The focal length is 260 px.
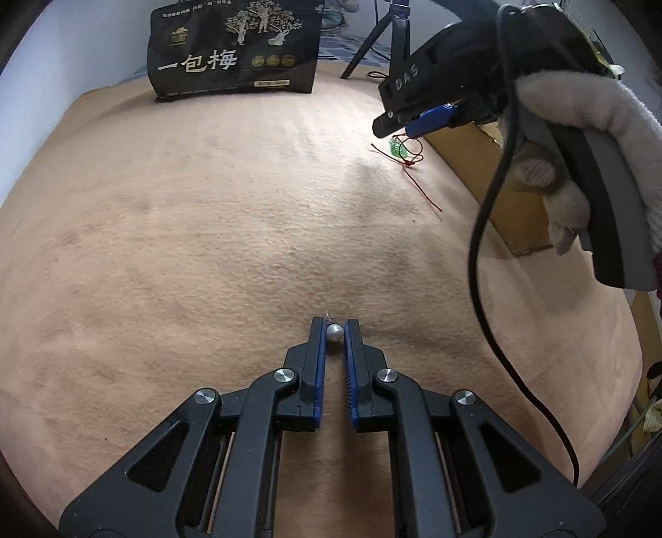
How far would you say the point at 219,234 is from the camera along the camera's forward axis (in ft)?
0.460

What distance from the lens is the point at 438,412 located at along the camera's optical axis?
2.39 inches

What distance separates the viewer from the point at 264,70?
249 mm

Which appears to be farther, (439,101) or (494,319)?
(494,319)

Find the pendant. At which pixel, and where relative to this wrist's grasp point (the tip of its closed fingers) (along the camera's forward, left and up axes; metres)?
(398, 149), offset (0.098, -0.065, 0.144)

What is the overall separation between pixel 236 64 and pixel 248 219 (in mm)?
249

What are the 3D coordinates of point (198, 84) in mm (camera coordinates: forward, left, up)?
(240, 175, 231)

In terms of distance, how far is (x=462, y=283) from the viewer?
15.1 cm

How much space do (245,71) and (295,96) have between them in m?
0.076

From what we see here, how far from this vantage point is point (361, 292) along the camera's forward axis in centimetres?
13.5

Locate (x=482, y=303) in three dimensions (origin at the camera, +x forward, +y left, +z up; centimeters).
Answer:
(14.5, -9.9, -2.8)

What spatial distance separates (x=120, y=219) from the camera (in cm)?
13.2

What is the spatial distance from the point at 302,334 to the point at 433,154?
8.98 inches

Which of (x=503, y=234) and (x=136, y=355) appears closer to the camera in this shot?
(x=136, y=355)

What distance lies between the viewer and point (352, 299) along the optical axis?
0.132 m

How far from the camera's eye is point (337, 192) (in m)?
0.176

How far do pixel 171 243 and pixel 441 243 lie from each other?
176 millimetres

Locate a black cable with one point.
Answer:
(473,256)

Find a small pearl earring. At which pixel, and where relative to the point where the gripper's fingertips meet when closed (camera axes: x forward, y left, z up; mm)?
[334,332], offset (-14, -2, 1)

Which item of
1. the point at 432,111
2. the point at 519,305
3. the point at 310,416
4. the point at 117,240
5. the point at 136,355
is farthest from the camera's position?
the point at 432,111
